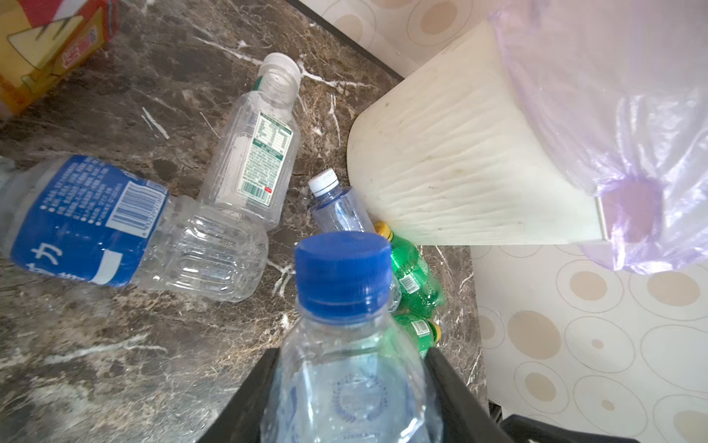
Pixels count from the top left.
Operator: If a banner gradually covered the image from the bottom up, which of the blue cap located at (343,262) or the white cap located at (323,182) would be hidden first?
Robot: the blue cap
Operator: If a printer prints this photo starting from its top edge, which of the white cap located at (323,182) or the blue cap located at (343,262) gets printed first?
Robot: the white cap
